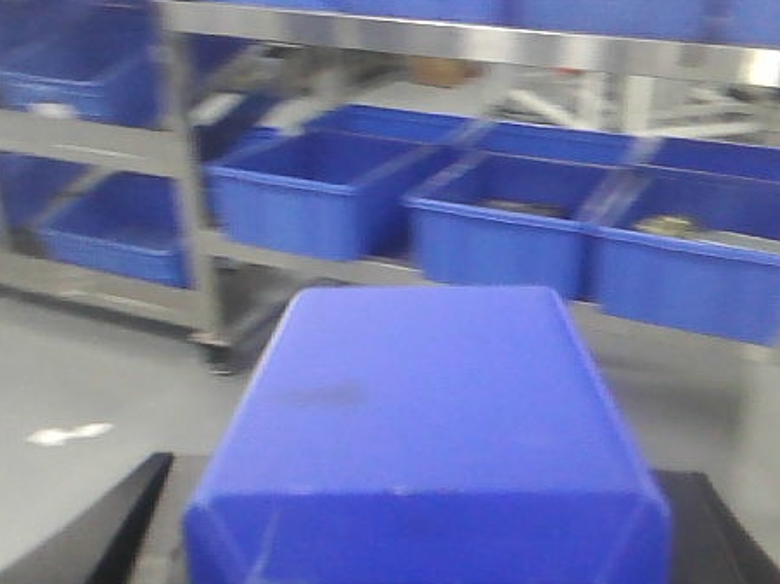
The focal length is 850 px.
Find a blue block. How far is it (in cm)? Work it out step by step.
Pixel: (428, 522)
Opposite edges: (187, 538), (668, 538)
Size in pixels = 668 - 187 = 481 px
Actual size ≈ 4.5 cm
Depth = focal length * actual size / size in pixels = 850 * 4.5 / 481 = 8.0 cm
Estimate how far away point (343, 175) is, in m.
2.111
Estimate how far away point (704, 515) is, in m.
0.100
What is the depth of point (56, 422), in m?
2.069
